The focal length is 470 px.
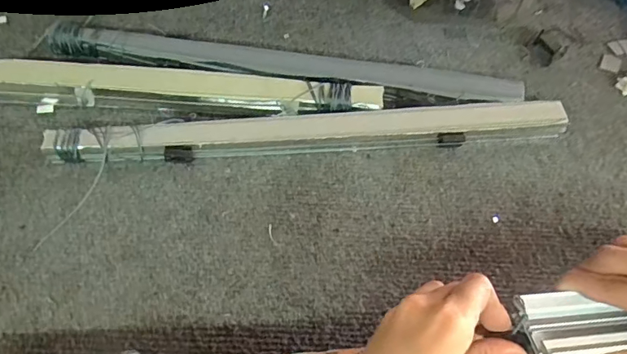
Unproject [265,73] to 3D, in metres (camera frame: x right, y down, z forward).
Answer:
(-0.040, -0.088, 0.395)

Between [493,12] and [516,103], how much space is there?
110 millimetres

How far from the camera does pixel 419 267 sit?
1.086ft

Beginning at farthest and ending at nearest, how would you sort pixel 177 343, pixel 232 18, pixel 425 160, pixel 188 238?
pixel 232 18 → pixel 425 160 → pixel 188 238 → pixel 177 343

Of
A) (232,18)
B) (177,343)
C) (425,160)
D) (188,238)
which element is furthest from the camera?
(232,18)

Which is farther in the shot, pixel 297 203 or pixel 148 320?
pixel 297 203

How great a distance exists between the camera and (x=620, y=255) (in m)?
0.255

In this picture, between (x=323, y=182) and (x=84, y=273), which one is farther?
(x=323, y=182)

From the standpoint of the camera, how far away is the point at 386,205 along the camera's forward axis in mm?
356

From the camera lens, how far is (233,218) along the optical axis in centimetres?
34.1

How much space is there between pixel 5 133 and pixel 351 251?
28.4 centimetres

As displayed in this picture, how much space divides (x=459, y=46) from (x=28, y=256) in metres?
0.399

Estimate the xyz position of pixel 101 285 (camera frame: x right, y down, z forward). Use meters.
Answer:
(-0.141, 0.072, 0.311)

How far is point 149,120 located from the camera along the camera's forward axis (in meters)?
0.381

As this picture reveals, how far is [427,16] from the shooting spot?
1.484 ft

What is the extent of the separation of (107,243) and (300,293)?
0.139m

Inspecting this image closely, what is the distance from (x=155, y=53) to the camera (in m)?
0.394

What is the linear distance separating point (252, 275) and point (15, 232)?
17.0 centimetres

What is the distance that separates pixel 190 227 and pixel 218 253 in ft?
0.096

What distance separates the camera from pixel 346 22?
0.453 meters

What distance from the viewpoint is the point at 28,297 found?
304 millimetres

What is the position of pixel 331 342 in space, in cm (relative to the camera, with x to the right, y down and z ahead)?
(1.1, 10.7, 30.1)

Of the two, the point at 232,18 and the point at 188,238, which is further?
the point at 232,18
